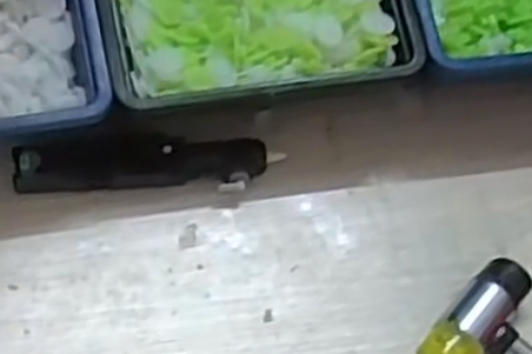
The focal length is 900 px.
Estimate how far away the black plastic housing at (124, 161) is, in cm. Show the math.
Edges: (13, 166), (269, 153)
Real size ≈ 12.2 cm
Size in pixels = √((269 − 13)² + (166 − 153)²) = 256 px
Depth = focal length × real size / size in pixels = 900 × 12.2 / 256 = 42.9 cm
